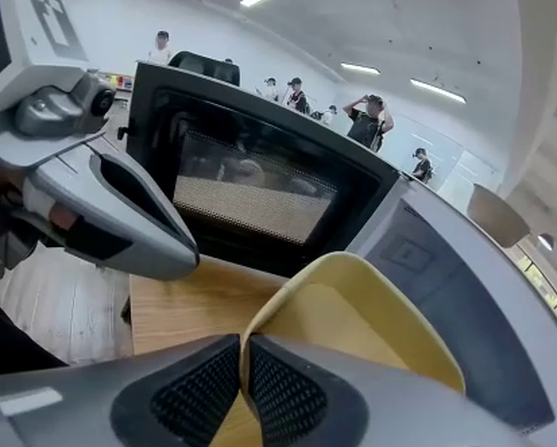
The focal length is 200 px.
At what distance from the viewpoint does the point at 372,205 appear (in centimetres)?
28.5

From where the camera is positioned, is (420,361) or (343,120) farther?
(343,120)

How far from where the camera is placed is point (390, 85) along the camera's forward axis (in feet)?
14.41

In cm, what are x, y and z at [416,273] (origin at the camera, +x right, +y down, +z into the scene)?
(29.3, 10.1, 38.8)

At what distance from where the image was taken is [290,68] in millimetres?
4429

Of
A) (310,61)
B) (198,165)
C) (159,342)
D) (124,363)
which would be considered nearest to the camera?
(124,363)

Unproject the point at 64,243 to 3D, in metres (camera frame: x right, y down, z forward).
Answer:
(-0.099, 0.008, 0.064)

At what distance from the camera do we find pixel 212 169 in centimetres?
24.4

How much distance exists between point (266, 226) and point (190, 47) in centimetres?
523.7

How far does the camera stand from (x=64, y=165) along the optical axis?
0.06 meters

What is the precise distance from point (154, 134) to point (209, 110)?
0.07m

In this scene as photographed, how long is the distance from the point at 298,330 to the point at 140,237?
11.7 cm

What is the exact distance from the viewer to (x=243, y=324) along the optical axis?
25.9cm

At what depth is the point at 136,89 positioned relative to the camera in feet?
0.55

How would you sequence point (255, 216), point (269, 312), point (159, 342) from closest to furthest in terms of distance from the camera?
point (269, 312) < point (159, 342) < point (255, 216)

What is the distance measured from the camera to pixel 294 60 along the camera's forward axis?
4.35 m

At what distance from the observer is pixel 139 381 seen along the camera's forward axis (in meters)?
0.05

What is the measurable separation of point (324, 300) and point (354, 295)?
0.02 meters

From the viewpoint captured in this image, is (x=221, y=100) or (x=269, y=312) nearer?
(x=269, y=312)

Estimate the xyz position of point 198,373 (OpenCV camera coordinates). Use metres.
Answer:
(-0.030, 0.059, 0.064)

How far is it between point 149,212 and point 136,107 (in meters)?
0.15

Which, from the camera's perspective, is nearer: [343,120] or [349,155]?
[349,155]
